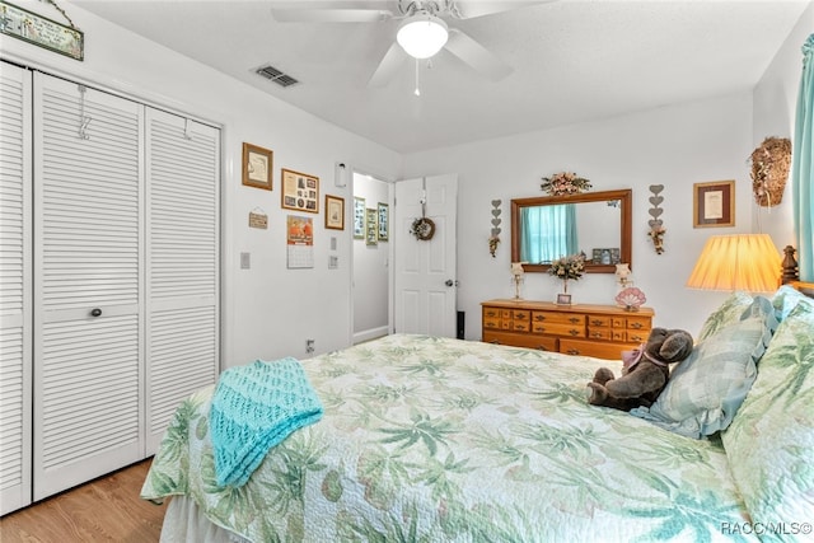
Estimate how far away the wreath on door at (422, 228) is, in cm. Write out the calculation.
Edge pixels: (410, 229), (435, 229)
Physical size ≈ 28.8 cm
Size in pixels = 435 - 410 = 25 px
Focal length ≈ 390 px
Depth = focal length × physical size / size in pixels = 390 × 28.8 / 25 = 449.3 cm
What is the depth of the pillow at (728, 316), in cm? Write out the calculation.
Edge pixels: (746, 293), (701, 340)
Physical size ≈ 26.1 cm
Size in pixels = √((746 - 701)² + (340 - 293)²) = 65 px
Depth = focal length × physical size / size in pixels = 390 × 26.1 / 65 = 156.6 cm
